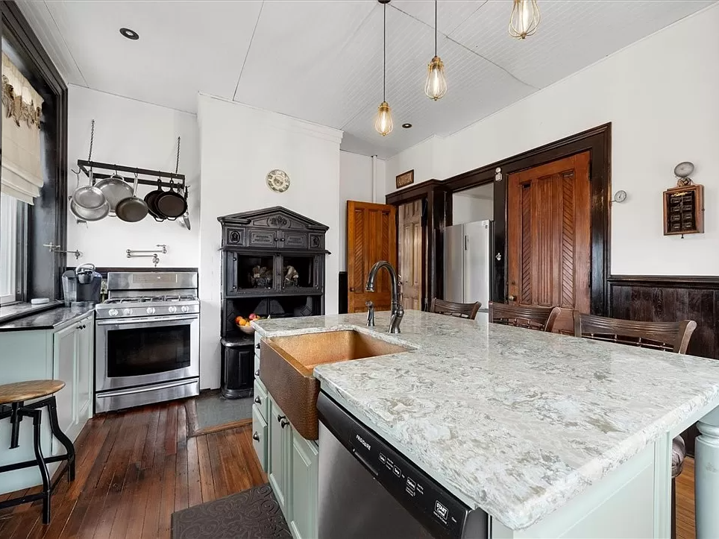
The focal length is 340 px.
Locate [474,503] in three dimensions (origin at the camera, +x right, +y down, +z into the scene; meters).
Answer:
(0.18, 0.37, 0.52)

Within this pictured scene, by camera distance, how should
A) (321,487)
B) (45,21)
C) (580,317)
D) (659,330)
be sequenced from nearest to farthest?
(321,487) < (659,330) < (580,317) < (45,21)

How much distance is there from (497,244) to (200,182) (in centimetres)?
316

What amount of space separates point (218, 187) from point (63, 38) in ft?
4.91

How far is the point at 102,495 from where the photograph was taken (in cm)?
191

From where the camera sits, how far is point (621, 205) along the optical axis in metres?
2.47

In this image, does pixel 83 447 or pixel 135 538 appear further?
pixel 83 447

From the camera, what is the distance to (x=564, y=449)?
1.87ft

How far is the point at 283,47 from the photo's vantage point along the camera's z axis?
2.69 meters

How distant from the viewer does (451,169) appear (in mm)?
4188

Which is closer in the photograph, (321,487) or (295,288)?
(321,487)

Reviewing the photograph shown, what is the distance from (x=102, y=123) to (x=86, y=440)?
115 inches

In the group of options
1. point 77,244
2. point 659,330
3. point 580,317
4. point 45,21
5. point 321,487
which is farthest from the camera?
point 77,244

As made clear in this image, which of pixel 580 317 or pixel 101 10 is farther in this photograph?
pixel 101 10

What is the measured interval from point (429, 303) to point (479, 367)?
129 inches

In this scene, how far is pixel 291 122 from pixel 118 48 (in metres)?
1.60

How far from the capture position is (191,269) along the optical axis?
3775mm

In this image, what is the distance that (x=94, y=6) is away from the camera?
2376 mm

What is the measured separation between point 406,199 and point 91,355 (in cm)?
381

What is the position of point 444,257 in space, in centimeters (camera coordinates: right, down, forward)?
(111, -16, 431)

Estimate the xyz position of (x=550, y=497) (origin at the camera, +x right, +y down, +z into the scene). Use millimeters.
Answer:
(271, 322, 462)

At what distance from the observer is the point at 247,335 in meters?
3.54

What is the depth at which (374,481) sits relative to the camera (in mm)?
784
